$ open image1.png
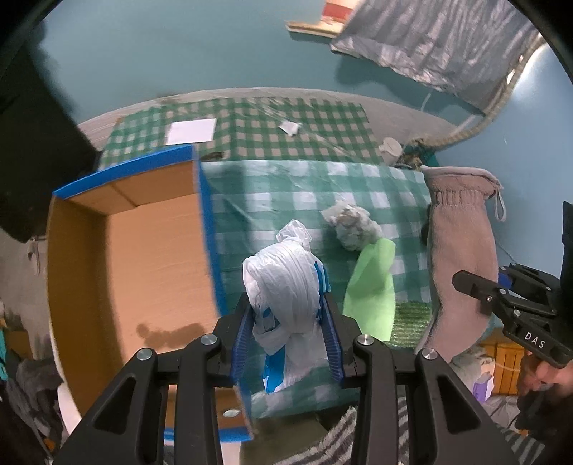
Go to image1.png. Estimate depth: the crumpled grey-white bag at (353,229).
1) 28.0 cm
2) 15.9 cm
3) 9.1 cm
1)
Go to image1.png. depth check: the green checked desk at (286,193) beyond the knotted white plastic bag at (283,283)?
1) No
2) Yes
2)
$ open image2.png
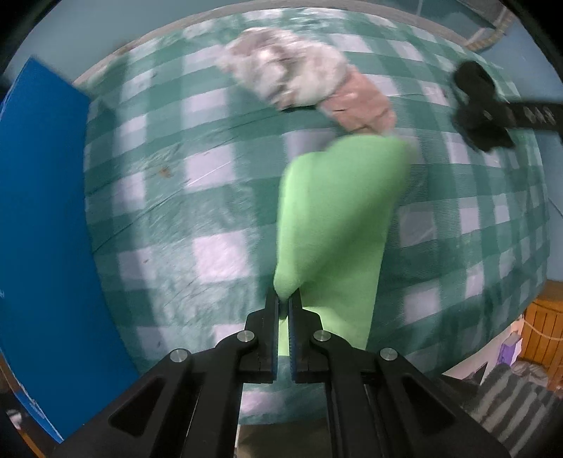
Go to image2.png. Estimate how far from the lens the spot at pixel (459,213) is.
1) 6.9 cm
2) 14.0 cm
2)
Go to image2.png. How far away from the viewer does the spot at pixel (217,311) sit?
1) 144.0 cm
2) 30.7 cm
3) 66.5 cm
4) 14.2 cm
4)
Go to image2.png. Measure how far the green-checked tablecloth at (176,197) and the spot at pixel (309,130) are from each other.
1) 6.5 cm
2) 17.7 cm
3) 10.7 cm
3)
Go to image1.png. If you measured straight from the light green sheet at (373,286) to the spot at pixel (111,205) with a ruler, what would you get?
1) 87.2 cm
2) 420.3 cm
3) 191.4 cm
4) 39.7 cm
4)
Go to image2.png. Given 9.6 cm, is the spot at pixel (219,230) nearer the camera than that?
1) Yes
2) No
2)
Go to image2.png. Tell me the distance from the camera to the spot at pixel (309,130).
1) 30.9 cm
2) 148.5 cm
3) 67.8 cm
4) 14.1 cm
4)
